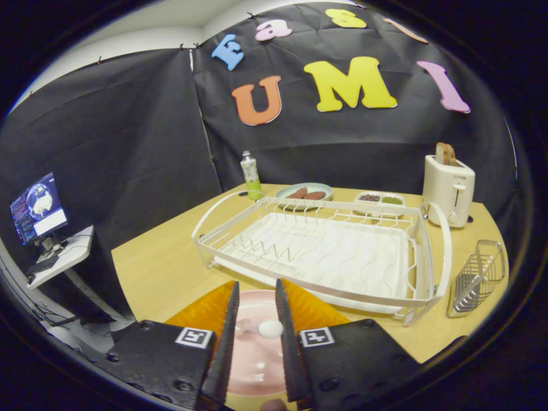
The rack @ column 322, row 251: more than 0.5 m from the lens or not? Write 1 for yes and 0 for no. 0
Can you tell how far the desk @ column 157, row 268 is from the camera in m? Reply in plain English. The desk @ column 157, row 268 sits about 0.345 m away.
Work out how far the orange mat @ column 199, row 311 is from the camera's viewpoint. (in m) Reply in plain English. Roughly 0.083 m from the viewpoint.
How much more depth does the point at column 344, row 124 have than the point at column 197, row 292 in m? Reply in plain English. by 0.381 m
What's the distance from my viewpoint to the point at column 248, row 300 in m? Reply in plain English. Approximately 0.226 m.
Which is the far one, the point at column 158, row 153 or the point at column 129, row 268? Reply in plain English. The point at column 158, row 153, it's more distant.
